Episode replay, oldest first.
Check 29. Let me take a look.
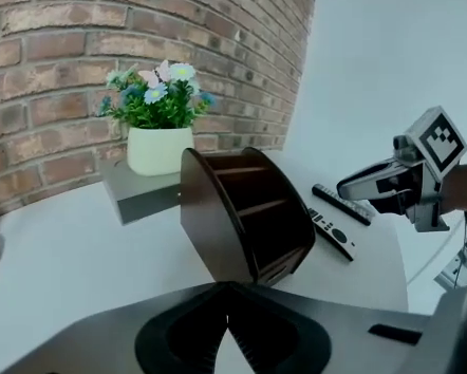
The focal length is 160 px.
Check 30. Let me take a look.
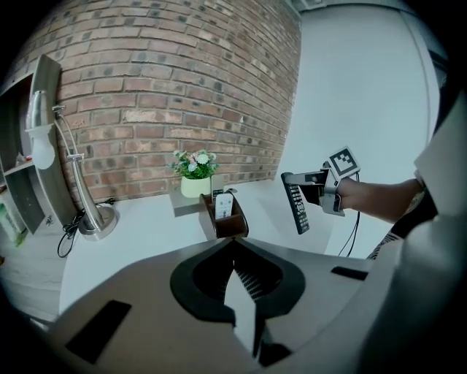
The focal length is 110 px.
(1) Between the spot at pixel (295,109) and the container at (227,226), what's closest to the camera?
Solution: container at (227,226)
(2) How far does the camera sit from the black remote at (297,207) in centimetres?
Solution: 28.2
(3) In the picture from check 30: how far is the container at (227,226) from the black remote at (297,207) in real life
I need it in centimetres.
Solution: 20.7
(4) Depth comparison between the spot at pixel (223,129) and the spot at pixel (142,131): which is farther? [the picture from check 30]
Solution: spot at pixel (223,129)
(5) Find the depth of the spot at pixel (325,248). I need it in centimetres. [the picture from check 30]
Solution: 33.0
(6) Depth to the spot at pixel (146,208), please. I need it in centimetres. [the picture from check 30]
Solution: 38.0
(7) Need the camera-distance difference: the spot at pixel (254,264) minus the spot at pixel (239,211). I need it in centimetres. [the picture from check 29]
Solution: -2.4
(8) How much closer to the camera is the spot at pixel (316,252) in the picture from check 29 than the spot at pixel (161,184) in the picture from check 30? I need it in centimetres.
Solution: 22.6
